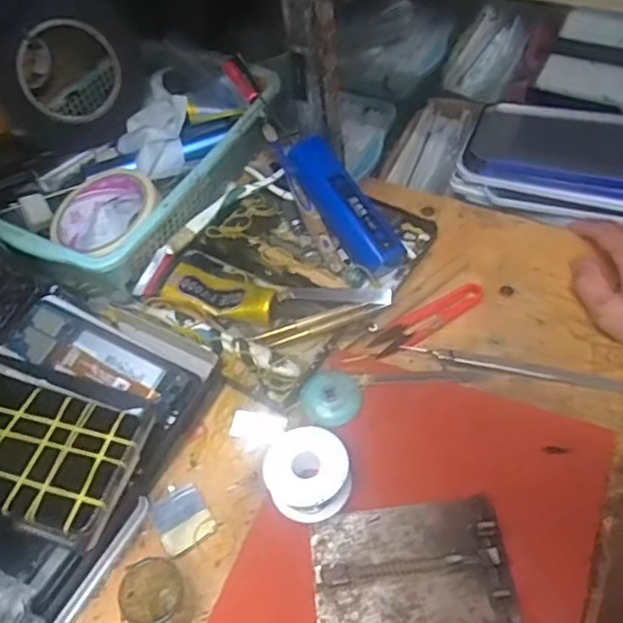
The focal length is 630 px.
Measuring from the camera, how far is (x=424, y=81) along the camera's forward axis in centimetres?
80.5

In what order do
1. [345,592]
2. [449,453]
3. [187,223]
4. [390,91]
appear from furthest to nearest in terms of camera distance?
1. [390,91]
2. [187,223]
3. [449,453]
4. [345,592]

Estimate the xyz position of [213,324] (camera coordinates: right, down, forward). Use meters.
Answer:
(-0.078, 0.010, 0.505)

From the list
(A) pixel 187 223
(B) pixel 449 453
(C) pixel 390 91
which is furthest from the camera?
(C) pixel 390 91

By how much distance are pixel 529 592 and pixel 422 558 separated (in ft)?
0.22

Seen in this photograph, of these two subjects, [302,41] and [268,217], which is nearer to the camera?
[302,41]

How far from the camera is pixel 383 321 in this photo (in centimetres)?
49.7

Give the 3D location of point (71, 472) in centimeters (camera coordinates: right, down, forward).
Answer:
(-14.1, 9.4, 37.0)

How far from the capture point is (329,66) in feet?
1.64

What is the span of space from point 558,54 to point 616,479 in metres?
0.45

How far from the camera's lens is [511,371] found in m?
0.47

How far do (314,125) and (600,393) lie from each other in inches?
11.97

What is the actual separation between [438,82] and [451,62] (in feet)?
0.14

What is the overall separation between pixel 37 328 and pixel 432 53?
0.61 meters

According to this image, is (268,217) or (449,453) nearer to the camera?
(449,453)

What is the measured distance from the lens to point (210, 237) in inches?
21.68

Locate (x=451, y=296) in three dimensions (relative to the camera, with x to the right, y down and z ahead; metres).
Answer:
(0.112, -0.012, 0.505)

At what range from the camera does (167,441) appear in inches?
17.46

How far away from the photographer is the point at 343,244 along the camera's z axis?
543 mm

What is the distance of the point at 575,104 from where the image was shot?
1.967 feet

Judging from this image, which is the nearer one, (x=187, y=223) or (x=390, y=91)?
(x=187, y=223)

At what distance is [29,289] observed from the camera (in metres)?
0.51

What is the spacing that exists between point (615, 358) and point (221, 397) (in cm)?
29.4
